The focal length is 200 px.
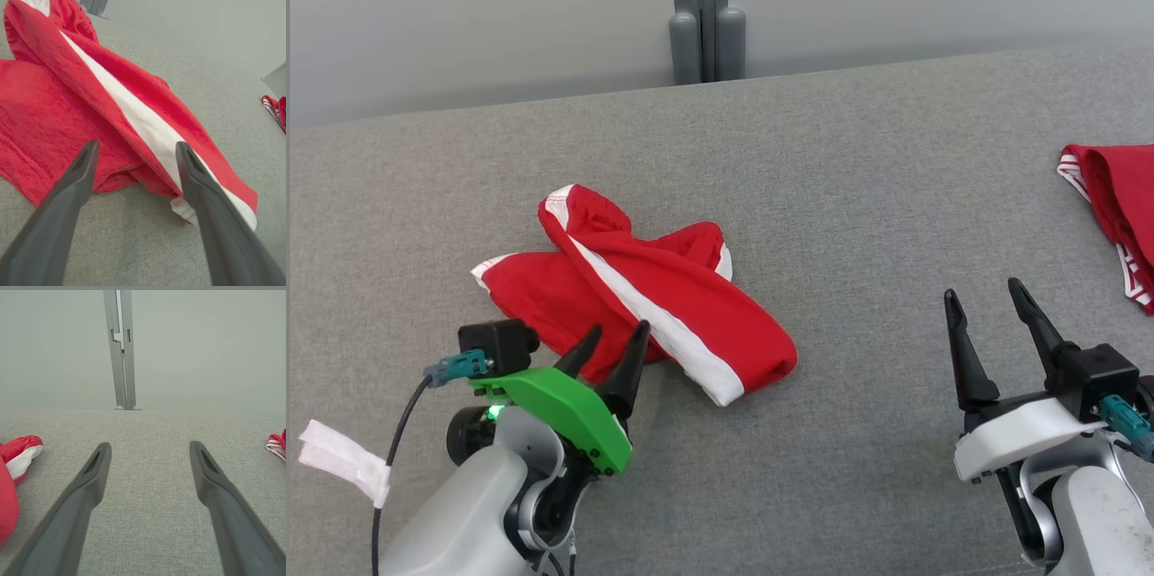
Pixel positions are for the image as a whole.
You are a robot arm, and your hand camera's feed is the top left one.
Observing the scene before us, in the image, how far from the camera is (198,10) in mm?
632

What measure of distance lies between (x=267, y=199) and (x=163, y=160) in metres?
0.226

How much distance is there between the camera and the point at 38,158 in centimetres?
13.6

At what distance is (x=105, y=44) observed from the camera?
253mm

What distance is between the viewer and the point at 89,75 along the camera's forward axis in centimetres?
11.3

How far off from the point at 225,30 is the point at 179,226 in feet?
2.640

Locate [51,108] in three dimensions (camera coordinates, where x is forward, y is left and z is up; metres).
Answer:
(0.135, 0.066, 0.025)

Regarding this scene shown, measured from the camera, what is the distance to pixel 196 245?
0.587 feet

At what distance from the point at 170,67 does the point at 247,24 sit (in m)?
0.644

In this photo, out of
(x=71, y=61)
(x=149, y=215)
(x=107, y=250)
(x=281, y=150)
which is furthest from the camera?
(x=281, y=150)

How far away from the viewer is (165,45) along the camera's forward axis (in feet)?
1.176

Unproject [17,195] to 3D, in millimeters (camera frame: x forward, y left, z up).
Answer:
(122, 82, -34)

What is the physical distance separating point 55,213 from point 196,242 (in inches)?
6.10

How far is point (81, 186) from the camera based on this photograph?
0.253 ft

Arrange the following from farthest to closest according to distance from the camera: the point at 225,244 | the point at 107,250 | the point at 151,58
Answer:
1. the point at 151,58
2. the point at 107,250
3. the point at 225,244

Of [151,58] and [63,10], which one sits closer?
[63,10]

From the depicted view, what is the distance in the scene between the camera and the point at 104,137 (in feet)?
0.471

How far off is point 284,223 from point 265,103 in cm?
27.9

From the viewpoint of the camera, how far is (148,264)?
149mm

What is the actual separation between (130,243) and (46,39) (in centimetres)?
15.2

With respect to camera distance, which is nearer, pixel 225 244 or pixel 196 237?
pixel 225 244

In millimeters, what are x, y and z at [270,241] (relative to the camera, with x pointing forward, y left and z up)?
(239, -154, -119)

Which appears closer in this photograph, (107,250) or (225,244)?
(225,244)
